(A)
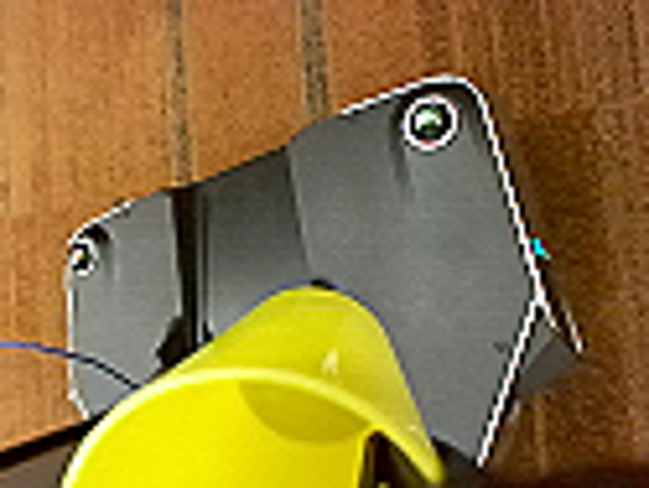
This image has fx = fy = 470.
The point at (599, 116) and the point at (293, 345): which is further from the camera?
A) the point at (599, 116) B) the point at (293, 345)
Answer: A
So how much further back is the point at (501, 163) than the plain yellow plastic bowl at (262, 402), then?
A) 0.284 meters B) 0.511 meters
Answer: A
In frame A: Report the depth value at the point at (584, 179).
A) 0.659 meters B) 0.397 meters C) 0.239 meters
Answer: A
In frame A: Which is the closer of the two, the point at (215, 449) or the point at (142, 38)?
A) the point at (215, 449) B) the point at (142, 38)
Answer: A
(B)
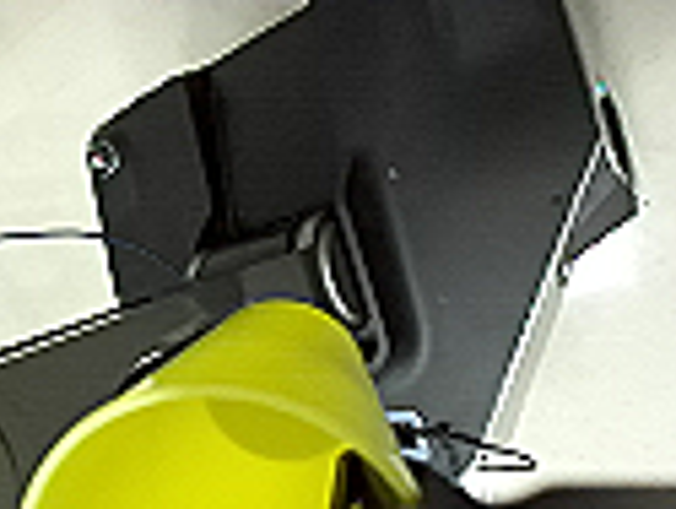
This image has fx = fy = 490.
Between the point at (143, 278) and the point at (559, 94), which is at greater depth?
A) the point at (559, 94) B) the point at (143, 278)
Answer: B
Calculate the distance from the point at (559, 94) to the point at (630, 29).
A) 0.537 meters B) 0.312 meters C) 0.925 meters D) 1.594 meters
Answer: B
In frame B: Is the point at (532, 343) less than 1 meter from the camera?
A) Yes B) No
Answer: A
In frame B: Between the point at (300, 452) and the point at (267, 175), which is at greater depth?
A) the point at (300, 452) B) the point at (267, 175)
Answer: B
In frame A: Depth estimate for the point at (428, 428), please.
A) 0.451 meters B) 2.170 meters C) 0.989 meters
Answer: A
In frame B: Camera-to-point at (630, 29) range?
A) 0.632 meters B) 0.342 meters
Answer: A
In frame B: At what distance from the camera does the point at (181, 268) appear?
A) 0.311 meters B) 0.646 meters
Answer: B
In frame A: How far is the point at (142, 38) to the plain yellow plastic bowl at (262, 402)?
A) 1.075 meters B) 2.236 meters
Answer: A
